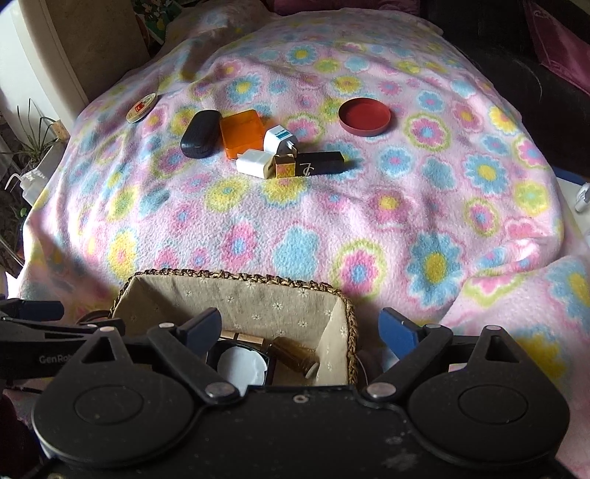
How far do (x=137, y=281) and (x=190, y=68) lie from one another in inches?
19.22

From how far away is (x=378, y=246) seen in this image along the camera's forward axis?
0.241 metres

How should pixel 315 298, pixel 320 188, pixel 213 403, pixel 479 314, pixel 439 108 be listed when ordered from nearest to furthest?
1. pixel 213 403
2. pixel 479 314
3. pixel 315 298
4. pixel 320 188
5. pixel 439 108

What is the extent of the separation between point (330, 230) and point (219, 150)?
206mm

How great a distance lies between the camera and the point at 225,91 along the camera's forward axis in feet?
1.318

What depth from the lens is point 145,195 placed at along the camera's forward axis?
0.308 metres

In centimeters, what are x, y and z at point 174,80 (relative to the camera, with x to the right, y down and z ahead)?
(-26.3, -33.5, 44.7)

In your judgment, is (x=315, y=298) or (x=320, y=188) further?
(x=320, y=188)

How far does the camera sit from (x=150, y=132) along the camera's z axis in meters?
0.384

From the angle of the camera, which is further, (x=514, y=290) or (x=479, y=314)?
(x=479, y=314)

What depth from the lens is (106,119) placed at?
0.398 m

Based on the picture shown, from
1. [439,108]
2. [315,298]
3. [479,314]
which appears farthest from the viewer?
[439,108]

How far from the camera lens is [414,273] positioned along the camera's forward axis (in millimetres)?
226

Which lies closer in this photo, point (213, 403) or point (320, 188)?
point (213, 403)

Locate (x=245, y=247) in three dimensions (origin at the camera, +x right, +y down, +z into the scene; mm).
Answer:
(-56, 4, 266)

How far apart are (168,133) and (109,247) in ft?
0.682

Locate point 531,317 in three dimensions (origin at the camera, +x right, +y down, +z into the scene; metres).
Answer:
(0.123, 0.040, 0.106)

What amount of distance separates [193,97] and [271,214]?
0.965 ft

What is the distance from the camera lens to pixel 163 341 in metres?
0.076

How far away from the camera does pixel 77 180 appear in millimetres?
350

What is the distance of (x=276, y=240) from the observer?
0.870 feet

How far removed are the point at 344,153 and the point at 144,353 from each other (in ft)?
1.052

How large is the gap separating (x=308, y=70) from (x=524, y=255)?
44.7 centimetres
